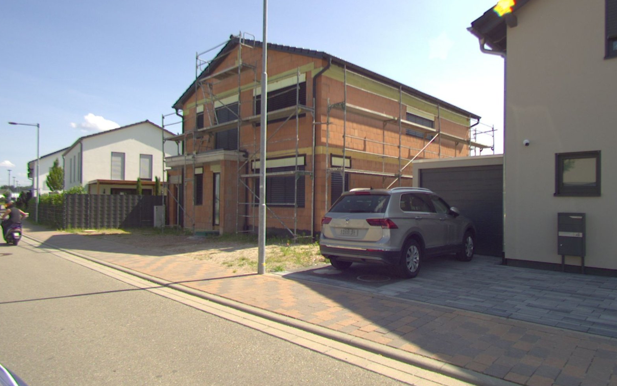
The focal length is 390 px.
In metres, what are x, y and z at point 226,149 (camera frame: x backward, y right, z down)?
(-16.88, -3.51, -1.81)

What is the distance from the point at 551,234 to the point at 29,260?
12.7 meters

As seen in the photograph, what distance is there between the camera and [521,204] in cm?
829

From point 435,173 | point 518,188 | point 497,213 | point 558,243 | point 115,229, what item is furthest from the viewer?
point 115,229

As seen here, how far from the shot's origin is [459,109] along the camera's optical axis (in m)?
18.7

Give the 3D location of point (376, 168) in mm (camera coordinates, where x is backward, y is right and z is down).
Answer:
(-14749, 2614, -909)

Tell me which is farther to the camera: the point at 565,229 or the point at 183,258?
the point at 183,258

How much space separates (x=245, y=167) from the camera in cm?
1561

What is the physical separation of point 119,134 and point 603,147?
3109 centimetres

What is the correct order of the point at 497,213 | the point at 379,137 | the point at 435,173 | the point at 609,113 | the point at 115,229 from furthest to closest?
the point at 115,229 > the point at 379,137 > the point at 435,173 > the point at 497,213 > the point at 609,113

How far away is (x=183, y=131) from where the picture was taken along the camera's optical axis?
63.3ft

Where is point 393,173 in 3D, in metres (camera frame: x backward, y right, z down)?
(-15.51, 3.41, -0.77)

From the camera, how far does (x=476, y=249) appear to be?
917cm

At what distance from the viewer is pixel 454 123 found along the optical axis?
1727 centimetres

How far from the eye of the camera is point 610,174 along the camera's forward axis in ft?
23.6

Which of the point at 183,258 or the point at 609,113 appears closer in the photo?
the point at 609,113

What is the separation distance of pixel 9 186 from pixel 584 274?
66292mm

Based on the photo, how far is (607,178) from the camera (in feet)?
23.6

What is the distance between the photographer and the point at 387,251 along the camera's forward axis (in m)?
6.45

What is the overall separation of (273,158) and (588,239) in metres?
9.90

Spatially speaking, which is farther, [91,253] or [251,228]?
[251,228]

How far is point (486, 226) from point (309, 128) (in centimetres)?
629

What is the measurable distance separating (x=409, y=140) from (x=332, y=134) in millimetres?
4893
